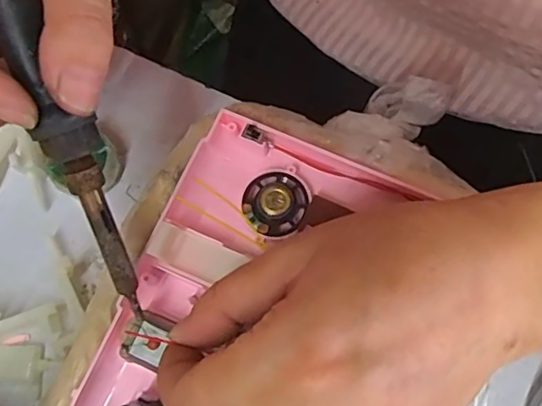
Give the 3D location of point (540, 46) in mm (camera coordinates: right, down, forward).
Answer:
(111, -65, 231)

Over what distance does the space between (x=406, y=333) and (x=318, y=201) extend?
91 millimetres

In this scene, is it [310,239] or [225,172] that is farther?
[225,172]

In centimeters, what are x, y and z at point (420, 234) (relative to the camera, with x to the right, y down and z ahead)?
(4.5, 1.0, 16.9)

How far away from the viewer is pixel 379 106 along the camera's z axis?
0.262 m

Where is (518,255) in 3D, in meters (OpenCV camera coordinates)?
(0.076, 0.016, 0.171)

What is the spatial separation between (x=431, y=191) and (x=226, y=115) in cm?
9.4

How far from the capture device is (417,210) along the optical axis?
7.17 inches

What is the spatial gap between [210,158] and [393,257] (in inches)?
4.39

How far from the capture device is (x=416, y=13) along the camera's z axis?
285mm

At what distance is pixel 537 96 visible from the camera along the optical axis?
0.270 m

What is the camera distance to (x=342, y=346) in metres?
0.148

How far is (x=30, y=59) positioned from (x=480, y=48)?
0.679 ft

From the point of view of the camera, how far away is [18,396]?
25.4 centimetres

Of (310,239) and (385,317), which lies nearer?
(385,317)

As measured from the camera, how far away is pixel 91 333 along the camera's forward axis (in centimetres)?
22.4

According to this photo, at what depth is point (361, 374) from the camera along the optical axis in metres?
0.147

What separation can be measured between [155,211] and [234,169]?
4.0 centimetres

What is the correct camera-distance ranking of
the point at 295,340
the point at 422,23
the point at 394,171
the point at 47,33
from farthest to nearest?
1. the point at 422,23
2. the point at 394,171
3. the point at 47,33
4. the point at 295,340

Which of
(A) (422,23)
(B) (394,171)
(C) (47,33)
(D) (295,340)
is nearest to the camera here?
(D) (295,340)

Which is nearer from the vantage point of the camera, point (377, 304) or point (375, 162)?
point (377, 304)

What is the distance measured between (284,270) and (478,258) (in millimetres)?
60

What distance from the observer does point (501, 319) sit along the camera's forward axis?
171 mm
